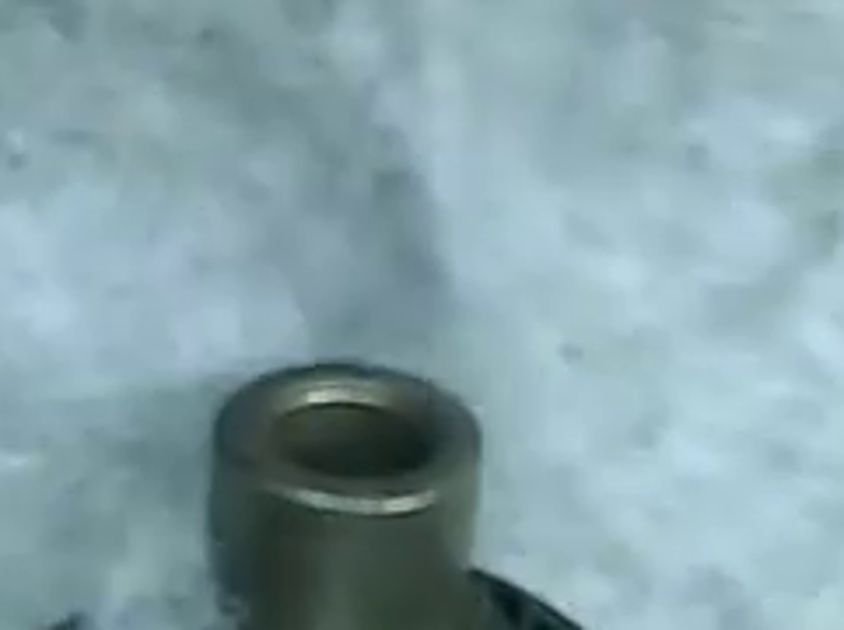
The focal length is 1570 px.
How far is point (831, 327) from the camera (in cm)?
11.7
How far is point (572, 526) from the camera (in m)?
0.123
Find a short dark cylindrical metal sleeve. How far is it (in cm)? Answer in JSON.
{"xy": [344, 498], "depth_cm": 10.1}
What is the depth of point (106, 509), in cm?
12.6
